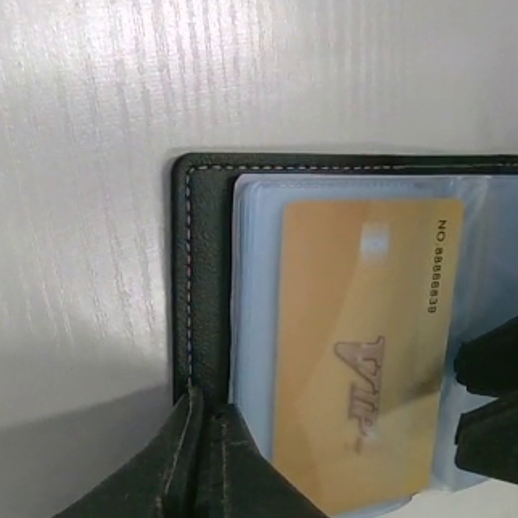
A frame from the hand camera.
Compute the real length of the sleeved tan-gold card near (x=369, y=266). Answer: 8.4 cm
